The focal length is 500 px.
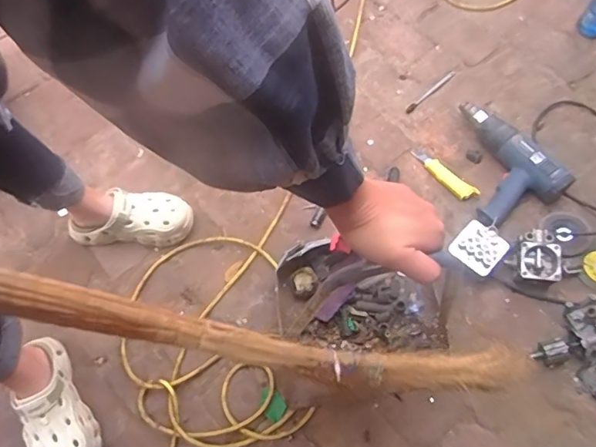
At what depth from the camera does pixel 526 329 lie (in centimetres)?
92.3

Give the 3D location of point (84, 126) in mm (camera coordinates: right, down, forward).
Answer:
(-532, -241, 1230)

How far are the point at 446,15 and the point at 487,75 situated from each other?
0.721 ft

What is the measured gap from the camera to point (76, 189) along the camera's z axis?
2.998ft

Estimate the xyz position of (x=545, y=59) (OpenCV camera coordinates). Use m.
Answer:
(0.593, -0.393, 1.220)

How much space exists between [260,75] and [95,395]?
33.50 inches

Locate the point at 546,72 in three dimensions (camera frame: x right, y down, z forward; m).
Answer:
(0.589, -0.358, 1.208)

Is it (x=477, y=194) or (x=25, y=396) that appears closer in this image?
(x=25, y=396)

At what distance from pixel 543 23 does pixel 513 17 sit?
74 millimetres

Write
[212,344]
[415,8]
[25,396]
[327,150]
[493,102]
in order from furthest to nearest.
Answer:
[415,8]
[493,102]
[25,396]
[212,344]
[327,150]

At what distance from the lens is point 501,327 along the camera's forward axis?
3.058 ft

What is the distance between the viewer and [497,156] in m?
1.077

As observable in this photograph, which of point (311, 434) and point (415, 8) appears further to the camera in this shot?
point (415, 8)

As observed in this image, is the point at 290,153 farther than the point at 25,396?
No

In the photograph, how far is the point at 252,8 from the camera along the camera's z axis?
0.249 meters

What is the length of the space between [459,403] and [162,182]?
76.2 centimetres

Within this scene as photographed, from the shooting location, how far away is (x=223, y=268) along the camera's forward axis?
1.017 metres

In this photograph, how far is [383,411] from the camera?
0.885 metres

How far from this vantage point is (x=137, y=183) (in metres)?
1.130

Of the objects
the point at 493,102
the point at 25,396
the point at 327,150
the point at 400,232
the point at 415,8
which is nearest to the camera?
the point at 327,150

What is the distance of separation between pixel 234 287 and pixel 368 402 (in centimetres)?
33.3

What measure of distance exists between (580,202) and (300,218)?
0.578m

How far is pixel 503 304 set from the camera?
3.142ft
